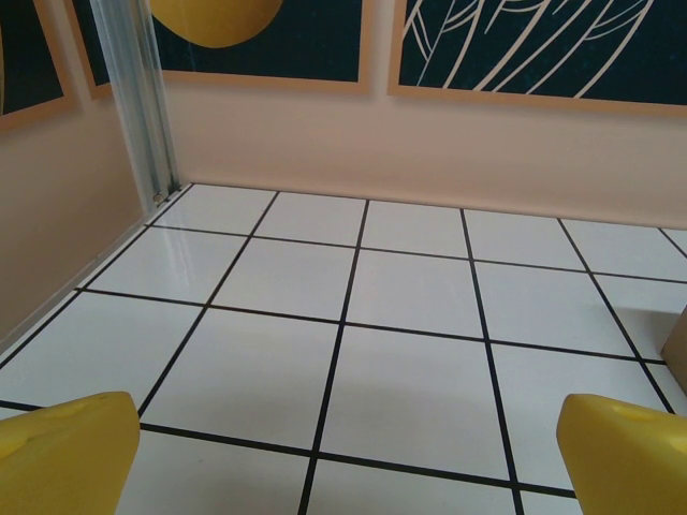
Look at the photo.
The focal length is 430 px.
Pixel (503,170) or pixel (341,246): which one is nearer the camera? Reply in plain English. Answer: In the comparison between pixel (503,170) and pixel (341,246), the closer to the camera is pixel (341,246).
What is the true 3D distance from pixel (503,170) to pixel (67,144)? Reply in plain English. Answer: A string stretched from pixel (503,170) to pixel (67,144) would measure 42.9 cm.
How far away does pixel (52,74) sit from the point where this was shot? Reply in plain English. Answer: The z-distance from the camera to pixel (52,74) is 35.6 cm.
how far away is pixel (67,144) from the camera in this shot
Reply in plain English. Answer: Relative to the camera, pixel (67,144) sits at a depth of 37.2 cm.
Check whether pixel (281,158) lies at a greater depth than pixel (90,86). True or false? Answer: true
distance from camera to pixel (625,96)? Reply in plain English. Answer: Pixel (625,96) sits 40.7 cm from the camera.
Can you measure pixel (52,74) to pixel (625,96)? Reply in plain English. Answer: Measured in 3D, the distance from pixel (52,74) to pixel (625,96) is 52.3 cm.
